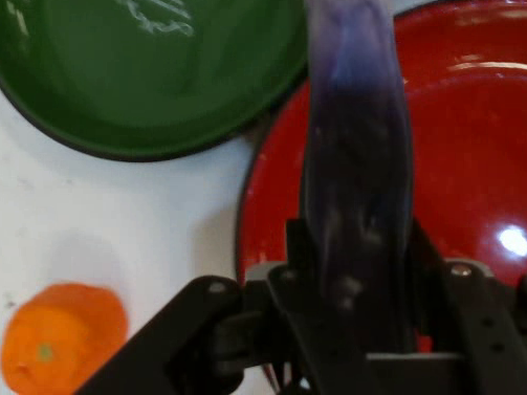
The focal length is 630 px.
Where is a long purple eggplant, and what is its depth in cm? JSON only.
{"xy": [353, 133], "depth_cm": 15.8}
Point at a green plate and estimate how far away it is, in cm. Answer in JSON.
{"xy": [132, 29], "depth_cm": 38.2}
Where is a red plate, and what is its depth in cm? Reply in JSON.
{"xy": [487, 155], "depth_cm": 32.2}
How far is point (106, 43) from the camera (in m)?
0.385
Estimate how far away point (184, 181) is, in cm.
36.7
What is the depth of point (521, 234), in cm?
31.6
